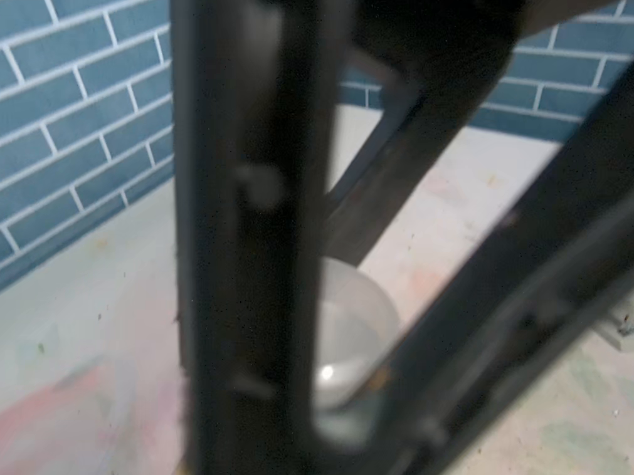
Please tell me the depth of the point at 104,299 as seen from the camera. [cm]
Approx. 43.6 centimeters

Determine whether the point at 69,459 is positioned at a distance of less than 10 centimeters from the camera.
No

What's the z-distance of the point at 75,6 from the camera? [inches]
Approx. 18.4 inches

